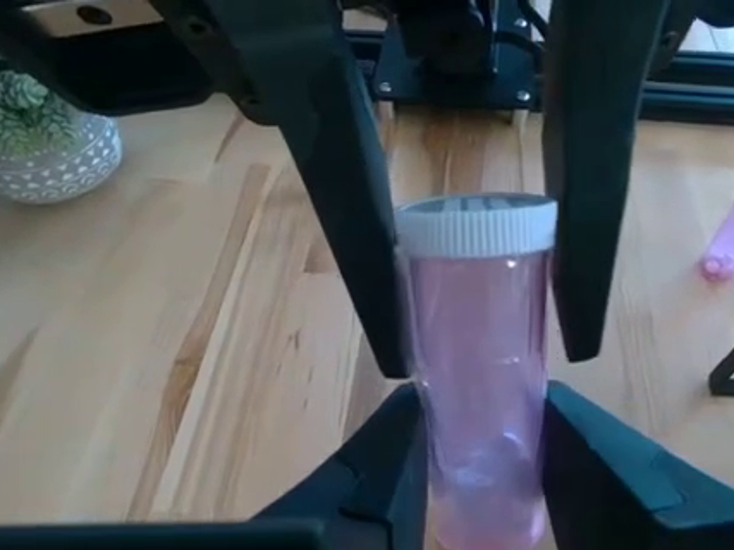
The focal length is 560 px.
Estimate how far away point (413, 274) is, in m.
0.091
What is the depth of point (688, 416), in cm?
30.5
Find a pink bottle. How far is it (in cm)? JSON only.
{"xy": [477, 239], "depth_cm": 8.4}
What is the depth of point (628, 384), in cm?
31.6
